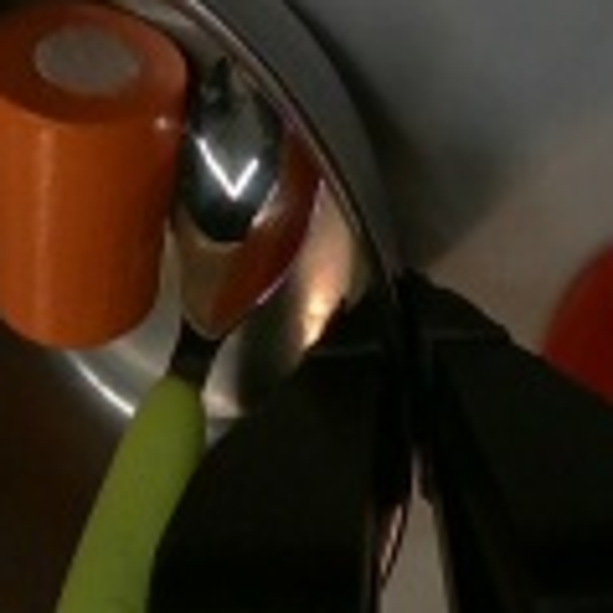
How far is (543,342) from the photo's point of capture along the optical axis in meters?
0.187

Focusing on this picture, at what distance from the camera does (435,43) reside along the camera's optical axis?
0.166 meters

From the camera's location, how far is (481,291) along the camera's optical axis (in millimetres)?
189

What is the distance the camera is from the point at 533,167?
17.2 cm

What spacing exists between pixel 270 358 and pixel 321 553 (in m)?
0.101

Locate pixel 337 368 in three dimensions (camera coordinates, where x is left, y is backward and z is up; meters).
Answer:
(-0.004, -0.110, -0.006)

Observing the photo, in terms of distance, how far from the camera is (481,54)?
16.4cm

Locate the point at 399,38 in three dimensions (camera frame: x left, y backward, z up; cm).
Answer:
(-2.0, -16.8, 4.3)

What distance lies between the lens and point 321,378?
10.8 centimetres

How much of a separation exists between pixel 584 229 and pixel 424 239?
0.118ft

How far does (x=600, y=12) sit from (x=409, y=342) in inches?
2.68

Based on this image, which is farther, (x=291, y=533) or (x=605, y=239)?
(x=605, y=239)

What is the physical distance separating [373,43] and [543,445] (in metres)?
0.100

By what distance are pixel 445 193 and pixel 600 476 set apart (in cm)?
10.5

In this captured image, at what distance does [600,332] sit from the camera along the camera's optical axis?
17.3 centimetres

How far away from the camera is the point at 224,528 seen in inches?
3.10

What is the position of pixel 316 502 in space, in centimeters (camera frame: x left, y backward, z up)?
(-0.1, -8.2, -1.4)

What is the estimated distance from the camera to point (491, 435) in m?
0.091
